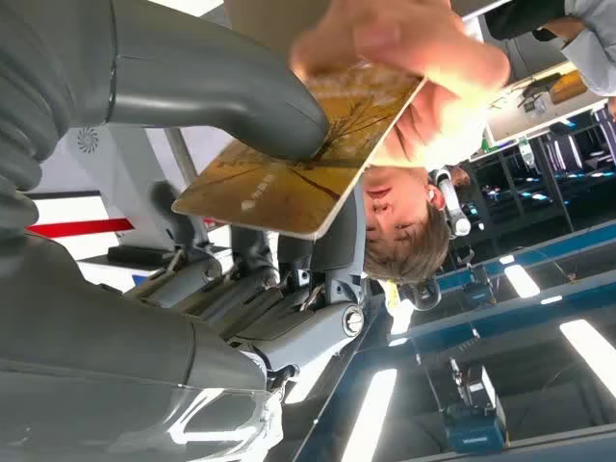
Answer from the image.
The distance from the camera to pixel 480,411 exceeds that to pixel 305,18 by 5 feet.
Of pixel 370,446 and pixel 153,243, the one farther from the camera is pixel 370,446.
Measured from the camera, pixel 566,84 is 8 feet away.
Relative to the camera, pixel 134,201 sits at a depth of 5 feet.
Straight-line distance, pixel 153,243 to pixel 305,18: 4 feet.
Going straight from pixel 480,411 to pixel 566,84 covers 6 feet.
